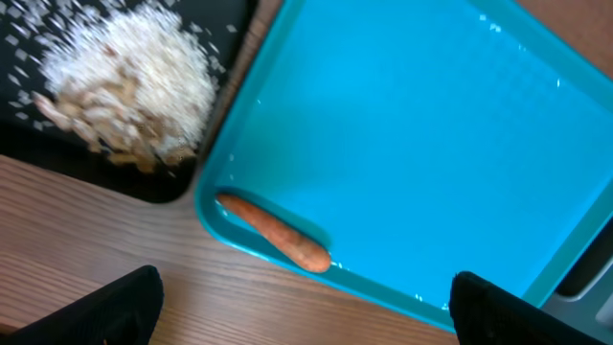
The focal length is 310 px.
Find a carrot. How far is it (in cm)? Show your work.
Position in the image: (301, 249)
Opposite edges: (218, 197), (328, 268)
Span in the image = √((328 − 218)² + (268 − 197)²) = 131 px
Physical span ≈ 12.1 cm
Depth = focal length × physical span ÷ span in the image = 310 × 12.1 ÷ 131 = 28.6 cm
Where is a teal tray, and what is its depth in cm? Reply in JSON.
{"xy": [416, 138], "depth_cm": 29.7}
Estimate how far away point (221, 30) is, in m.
0.244
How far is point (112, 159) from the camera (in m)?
0.249
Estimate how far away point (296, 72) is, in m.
0.263
